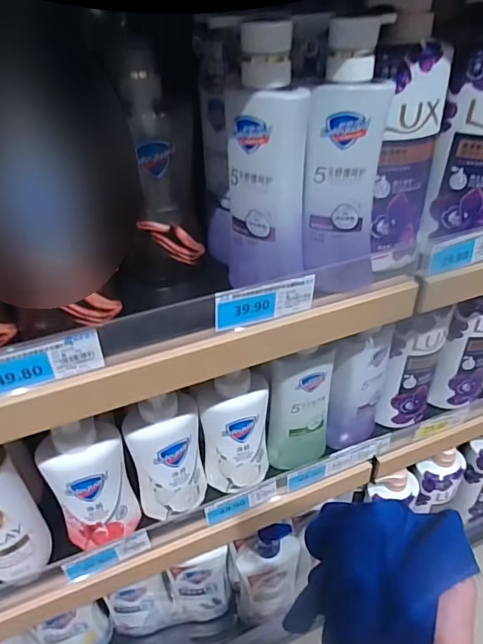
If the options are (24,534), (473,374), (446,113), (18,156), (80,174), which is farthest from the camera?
(473,374)

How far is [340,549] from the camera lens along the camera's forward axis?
403 mm

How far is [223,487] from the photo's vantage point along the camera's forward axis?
0.628 m

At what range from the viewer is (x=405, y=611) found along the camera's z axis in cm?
35.6

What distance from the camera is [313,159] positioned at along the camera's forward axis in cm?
39.9

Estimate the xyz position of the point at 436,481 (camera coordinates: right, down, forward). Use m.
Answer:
(0.344, 0.281, 0.824)

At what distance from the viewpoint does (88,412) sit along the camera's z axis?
0.475m

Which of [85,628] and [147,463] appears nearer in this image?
[147,463]

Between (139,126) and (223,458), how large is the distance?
396 mm

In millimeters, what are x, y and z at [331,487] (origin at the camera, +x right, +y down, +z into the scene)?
(128, 236, 665)

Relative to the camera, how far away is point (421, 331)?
0.616 meters

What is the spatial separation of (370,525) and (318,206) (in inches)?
11.25

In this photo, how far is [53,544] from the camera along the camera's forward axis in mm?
575

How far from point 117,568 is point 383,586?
362mm

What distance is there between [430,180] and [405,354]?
24.6cm

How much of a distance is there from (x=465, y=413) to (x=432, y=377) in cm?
8.0

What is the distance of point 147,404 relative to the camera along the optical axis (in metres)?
0.511

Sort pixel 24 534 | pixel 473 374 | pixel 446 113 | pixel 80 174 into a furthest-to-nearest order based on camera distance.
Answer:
pixel 473 374 → pixel 24 534 → pixel 446 113 → pixel 80 174

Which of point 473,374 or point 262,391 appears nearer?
point 262,391

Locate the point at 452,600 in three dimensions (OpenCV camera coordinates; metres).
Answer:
(0.164, 0.217, 0.364)

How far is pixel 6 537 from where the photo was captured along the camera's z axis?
48.9cm

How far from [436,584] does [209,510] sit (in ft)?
0.962
